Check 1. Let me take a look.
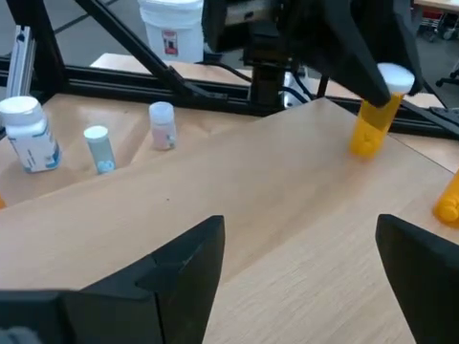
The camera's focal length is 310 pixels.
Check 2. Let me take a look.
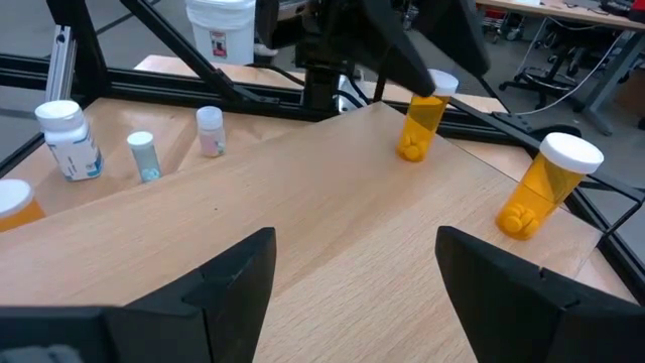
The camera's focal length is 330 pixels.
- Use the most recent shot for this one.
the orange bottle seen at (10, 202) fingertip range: 31.6 cm
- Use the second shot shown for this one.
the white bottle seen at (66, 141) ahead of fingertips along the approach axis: 24.6 cm
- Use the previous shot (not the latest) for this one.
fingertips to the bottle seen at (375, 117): 6.4 cm right, 1.7 cm up, 12.2 cm forward
